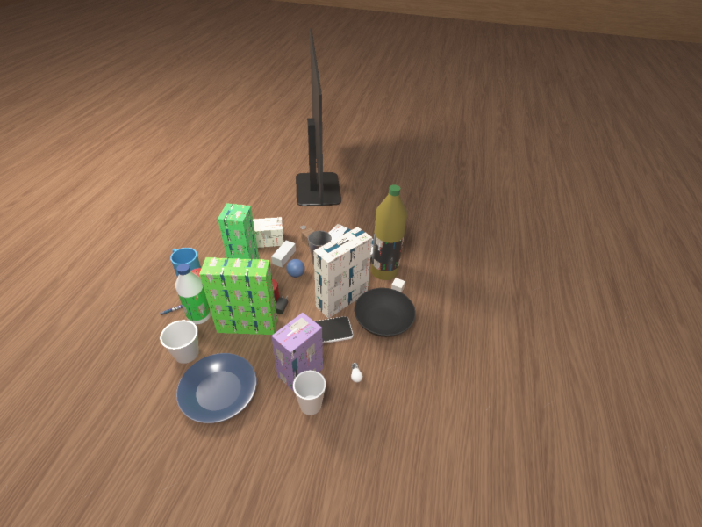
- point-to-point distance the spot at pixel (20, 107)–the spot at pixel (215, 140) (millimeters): 1054
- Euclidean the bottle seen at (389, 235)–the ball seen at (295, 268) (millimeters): 302
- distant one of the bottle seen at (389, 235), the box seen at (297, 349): bottle
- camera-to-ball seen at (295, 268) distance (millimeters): 1281
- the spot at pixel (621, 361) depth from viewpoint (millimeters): 1136
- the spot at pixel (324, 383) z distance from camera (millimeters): 956
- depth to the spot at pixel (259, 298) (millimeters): 1056
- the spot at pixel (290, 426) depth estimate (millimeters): 976
